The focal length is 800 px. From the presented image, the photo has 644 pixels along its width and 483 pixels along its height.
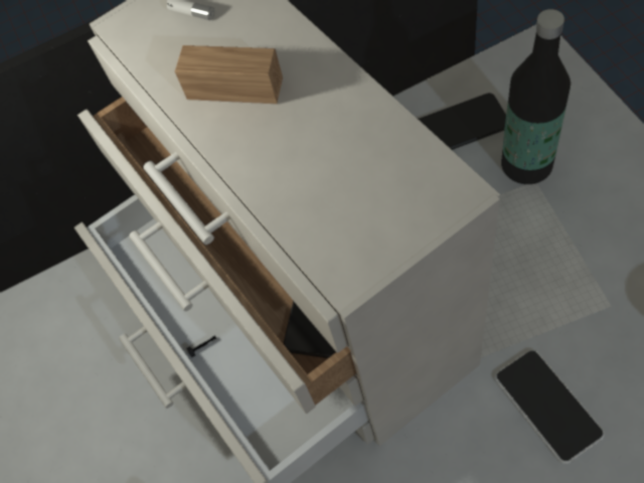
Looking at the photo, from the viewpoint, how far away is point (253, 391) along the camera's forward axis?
0.987 m

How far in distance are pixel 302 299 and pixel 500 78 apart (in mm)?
713

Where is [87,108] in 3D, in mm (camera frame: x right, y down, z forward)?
(-379, -215, 1298)

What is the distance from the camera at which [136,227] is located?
1116mm

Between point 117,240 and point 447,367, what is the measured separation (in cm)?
48.1

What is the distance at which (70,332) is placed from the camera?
3.819 feet

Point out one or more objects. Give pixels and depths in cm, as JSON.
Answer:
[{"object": "battery", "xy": [191, 8], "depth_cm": 83.1}, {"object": "block", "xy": [229, 73], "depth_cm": 74.3}, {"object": "phone", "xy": [467, 121], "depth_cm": 123.7}]

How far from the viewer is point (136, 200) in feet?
3.530

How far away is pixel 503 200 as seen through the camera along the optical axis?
1172 mm

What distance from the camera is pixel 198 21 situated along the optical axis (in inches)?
33.02

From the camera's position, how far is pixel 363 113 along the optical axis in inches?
29.71

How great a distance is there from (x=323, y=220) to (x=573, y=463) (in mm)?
508

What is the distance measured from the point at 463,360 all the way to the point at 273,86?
438mm

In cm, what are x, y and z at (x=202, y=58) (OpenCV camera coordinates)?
(-11.2, -17.1, 75.5)

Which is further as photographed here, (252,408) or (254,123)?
(252,408)

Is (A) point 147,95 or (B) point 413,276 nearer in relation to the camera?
(B) point 413,276

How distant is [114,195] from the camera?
1.497 m
